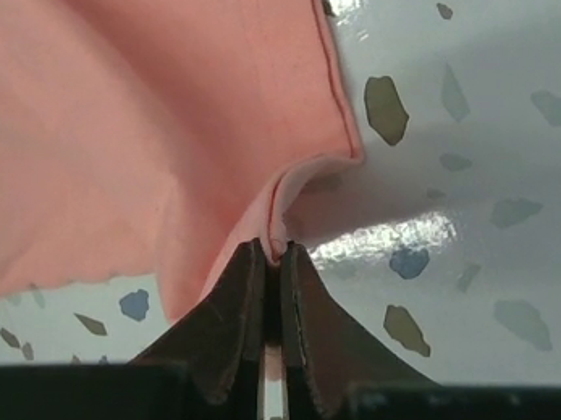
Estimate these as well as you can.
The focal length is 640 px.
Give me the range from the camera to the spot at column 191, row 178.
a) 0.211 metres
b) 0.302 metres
a) 0.211 metres
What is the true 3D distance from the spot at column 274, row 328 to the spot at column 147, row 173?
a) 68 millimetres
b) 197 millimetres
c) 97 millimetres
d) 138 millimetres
c) 97 millimetres
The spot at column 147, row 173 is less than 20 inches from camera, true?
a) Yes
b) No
a) Yes
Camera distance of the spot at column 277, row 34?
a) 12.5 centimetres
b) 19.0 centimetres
b) 19.0 centimetres
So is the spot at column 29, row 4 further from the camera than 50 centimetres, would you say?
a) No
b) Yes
a) No
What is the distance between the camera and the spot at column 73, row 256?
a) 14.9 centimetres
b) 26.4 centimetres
b) 26.4 centimetres
